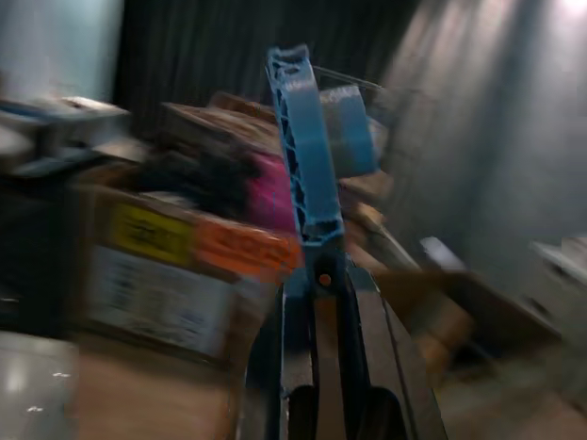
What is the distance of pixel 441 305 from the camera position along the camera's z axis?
13.83 inches

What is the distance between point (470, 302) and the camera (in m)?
0.353

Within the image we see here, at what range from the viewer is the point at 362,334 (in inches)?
2.97

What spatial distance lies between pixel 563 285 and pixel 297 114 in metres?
1.277

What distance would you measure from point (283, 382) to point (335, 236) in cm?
3.4

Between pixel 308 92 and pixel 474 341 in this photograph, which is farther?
pixel 474 341

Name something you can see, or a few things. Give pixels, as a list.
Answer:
- large cardboard box (168, 251)

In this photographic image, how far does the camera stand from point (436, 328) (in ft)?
1.110

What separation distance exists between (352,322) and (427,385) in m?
0.019

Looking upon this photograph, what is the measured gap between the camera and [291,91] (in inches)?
3.65

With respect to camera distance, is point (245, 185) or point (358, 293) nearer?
point (358, 293)

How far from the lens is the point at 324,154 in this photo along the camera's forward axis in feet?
0.287

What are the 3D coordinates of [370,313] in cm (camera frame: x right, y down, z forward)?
(1.6, 2.0, 8.1)

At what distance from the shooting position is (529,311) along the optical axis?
31.8cm

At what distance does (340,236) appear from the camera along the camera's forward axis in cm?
8.8

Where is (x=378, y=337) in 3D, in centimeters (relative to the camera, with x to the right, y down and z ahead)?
(1.7, 2.3, 7.5)

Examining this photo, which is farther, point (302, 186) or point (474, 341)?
point (474, 341)

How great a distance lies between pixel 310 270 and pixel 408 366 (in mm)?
31
